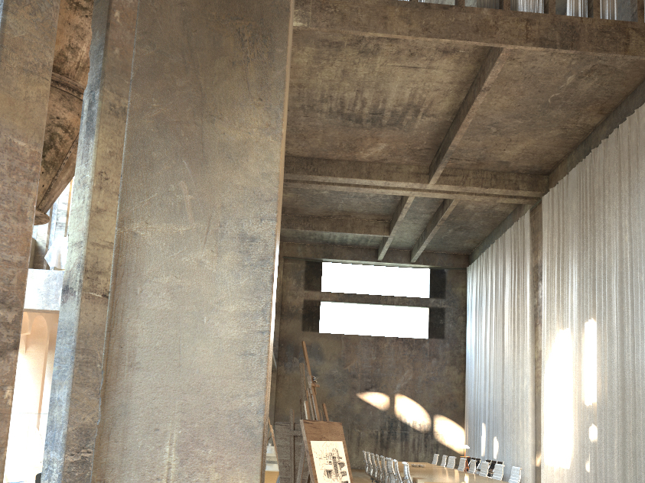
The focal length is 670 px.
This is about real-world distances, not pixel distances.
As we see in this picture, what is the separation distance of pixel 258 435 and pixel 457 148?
1565cm

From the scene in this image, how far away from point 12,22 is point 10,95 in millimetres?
450

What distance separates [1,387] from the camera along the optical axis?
379cm

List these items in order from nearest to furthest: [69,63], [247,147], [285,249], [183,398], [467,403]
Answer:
[183,398]
[247,147]
[69,63]
[467,403]
[285,249]

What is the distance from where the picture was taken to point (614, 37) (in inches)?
521

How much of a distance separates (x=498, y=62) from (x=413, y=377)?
1691 cm

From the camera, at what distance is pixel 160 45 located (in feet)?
16.7

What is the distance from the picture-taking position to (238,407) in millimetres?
4391

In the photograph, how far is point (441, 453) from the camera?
27.0 metres

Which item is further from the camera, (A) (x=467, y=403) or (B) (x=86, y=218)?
(A) (x=467, y=403)

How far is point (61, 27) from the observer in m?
7.16

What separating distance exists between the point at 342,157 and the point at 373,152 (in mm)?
1011

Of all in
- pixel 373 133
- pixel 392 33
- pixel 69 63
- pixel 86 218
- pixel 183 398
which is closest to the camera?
pixel 183 398

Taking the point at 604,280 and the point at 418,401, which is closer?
the point at 604,280

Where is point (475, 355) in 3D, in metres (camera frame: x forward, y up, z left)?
(25.94, -4.47, -6.02)

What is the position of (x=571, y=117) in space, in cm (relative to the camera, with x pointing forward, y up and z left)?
(1683, 302, -610)

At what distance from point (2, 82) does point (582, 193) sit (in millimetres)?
15602

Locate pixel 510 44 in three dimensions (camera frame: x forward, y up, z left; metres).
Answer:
(13.09, 3.65, -3.53)

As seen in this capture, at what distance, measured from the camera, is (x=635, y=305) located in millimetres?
13834

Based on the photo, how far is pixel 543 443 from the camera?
59.4ft

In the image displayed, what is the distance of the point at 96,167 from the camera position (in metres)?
5.97

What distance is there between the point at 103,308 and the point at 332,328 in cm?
5170

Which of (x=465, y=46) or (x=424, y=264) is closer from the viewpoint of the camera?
(x=465, y=46)
